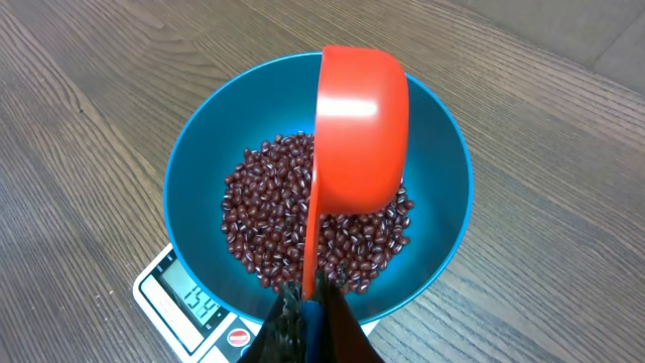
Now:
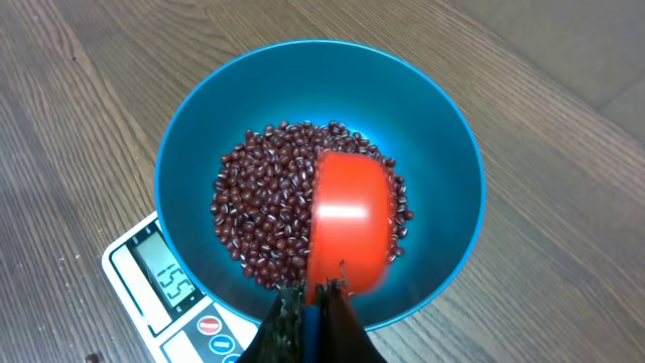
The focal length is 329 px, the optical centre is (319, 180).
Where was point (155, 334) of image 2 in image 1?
[190, 352]
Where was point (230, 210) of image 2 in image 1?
[239, 227]
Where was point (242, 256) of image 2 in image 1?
[257, 268]
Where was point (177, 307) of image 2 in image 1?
[207, 324]
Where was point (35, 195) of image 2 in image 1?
[66, 241]
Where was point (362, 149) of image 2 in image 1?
hidden
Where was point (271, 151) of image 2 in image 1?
[269, 166]
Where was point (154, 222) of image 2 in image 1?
[172, 248]
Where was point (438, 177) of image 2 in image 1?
[431, 164]
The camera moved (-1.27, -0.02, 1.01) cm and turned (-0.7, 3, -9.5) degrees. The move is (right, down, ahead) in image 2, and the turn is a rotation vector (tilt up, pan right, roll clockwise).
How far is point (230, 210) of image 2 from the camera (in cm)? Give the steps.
Match in image 1: (239, 227)
Lens distortion: small
With the camera's turn undone = (239, 227) rotated by (0.7, -3, 9.5) degrees = (214, 208)
Parallax in x = 214 - 230 = -16 px
Pixels from centre = 214 - 319 = -105 px
Depth = (focal length × move right - pixels from centre × move ahead) / parallax = (329 × (-1.27) - (-105) × 1.01) / (-16) = (-417.83 - (-106.05)) / (-16) = -311.78 / (-16) = 19.5 cm
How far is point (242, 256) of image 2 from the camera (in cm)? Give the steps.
Match in image 1: (257, 268)
Lens distortion: small
With the camera's turn undone = (257, 268) rotated by (0.7, -3, 9.5) degrees = (226, 252)
Parallax in x = 226 - 242 = -16 px
Pixels from centre = 226 - 319 = -93 px
Depth = (focal length × move right - pixels from centre × move ahead) / parallax = (329 × (-1.27) - (-93) × 1.01) / (-16) = (-417.83 - (-93.93)) / (-16) = -323.9 / (-16) = 20.2 cm
